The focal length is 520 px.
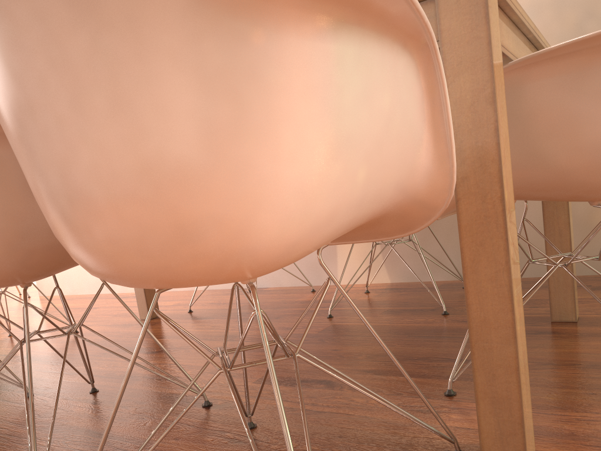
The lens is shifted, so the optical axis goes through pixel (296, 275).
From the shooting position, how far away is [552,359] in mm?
1364

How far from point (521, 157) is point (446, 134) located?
375 mm

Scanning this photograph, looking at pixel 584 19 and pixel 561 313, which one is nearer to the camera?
pixel 561 313

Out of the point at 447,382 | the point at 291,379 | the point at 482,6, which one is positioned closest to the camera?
the point at 482,6

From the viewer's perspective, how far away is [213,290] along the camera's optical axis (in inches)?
137

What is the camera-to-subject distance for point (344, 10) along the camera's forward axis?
0.55m

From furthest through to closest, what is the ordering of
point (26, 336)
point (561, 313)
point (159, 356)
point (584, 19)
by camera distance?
point (584, 19) → point (159, 356) → point (561, 313) → point (26, 336)

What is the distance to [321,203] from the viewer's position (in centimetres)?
62

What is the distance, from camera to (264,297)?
2916 millimetres

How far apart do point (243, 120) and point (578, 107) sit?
75 centimetres

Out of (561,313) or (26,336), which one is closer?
(26,336)

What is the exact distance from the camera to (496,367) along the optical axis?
0.85m

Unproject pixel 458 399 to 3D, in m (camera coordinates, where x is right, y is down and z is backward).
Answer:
(0.37, 0.29, -1.20)

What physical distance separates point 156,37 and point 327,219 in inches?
10.9

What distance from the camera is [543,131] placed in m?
1.01

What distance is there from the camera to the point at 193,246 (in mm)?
584

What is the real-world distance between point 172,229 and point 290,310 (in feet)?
6.26

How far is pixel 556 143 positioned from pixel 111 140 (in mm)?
854

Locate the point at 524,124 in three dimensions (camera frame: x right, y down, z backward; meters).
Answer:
(0.45, -0.30, -1.02)

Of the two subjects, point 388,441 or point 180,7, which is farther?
point 388,441

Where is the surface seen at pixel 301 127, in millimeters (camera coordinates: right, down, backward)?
(5, -160, -559)

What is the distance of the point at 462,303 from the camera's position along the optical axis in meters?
2.10

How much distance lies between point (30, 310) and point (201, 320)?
6.41 feet
